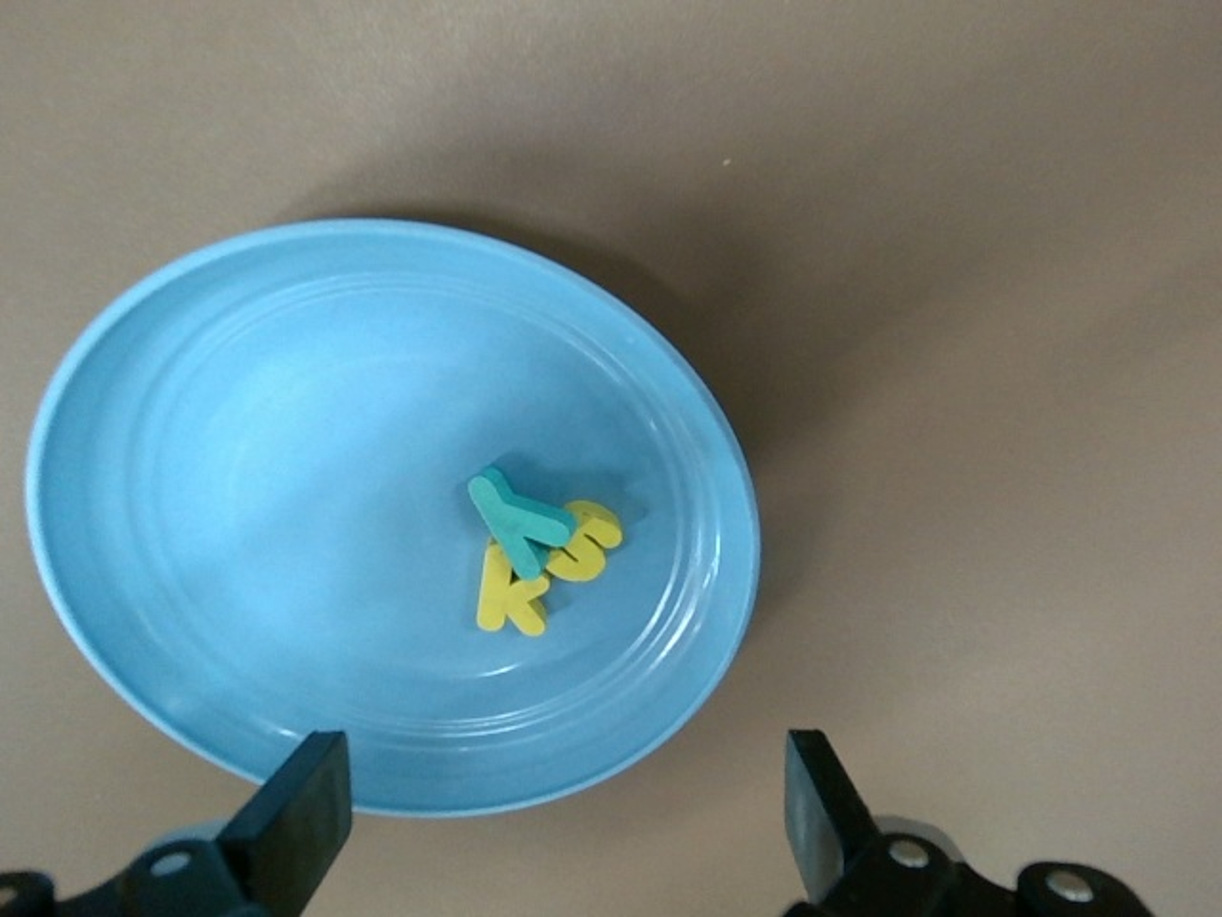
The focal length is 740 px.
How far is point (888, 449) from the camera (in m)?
0.23
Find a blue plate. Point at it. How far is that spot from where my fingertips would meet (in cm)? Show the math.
Where the fingertips would meet: pixel (570, 746), depth ≈ 16.4 cm
Blue plate: pixel (264, 434), depth ≈ 20.6 cm
Ahead = object depth − fingertip depth = 20.6 − 16.4 = 4.2 cm
Right of the fingertips ≈ -8.8 cm
Down from the fingertips ≈ -7.1 cm
Distance = √(ahead² + right² + down²) = √(4.2² + (-8.8)² + (-7.1)²) = 12.1 cm
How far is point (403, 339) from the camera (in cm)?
19.6
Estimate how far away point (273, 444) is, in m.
0.21
